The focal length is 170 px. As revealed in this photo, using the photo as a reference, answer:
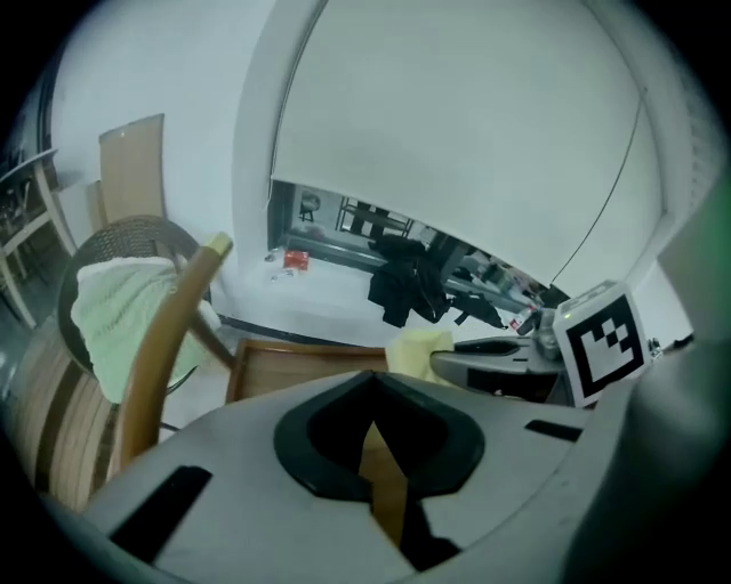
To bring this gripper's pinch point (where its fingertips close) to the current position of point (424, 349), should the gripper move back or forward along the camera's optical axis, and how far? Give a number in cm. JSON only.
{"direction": "forward", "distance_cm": 6.2}

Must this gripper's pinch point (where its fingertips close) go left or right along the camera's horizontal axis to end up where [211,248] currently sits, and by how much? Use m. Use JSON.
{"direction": "left", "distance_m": 0.151}

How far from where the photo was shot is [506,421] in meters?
0.044

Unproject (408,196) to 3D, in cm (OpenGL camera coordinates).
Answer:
(15.1, 34.7, -59.2)

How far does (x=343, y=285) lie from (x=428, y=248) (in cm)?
60.1

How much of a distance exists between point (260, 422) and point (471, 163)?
31.41 inches

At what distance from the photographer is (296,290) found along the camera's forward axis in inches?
26.42

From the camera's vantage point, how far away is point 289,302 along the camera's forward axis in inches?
26.28

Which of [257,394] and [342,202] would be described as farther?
[342,202]

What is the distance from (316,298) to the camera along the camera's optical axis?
0.679 meters

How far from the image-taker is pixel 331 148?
0.486m

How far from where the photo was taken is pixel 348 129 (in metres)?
0.445

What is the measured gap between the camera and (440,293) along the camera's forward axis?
0.866 metres

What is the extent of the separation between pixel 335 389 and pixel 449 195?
0.726 metres

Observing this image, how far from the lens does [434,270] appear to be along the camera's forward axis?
0.823 meters

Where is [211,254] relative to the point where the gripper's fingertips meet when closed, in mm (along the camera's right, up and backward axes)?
(-149, 84, -13)

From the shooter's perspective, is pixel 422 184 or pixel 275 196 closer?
pixel 422 184

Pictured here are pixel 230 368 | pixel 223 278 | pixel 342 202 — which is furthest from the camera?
pixel 342 202

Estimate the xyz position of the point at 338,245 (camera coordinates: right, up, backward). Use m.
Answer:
(-0.163, 0.243, -0.940)

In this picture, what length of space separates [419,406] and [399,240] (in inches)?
40.06

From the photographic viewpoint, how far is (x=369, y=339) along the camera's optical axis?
2.699 ft

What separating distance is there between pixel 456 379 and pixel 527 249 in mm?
984

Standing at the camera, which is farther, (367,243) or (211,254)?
(367,243)

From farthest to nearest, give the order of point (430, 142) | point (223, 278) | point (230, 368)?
1. point (223, 278)
2. point (430, 142)
3. point (230, 368)

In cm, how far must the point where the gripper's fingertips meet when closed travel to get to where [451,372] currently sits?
8.4

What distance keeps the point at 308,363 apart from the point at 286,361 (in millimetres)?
31

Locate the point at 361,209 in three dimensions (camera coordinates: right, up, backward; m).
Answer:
(-0.061, 0.765, -1.559)
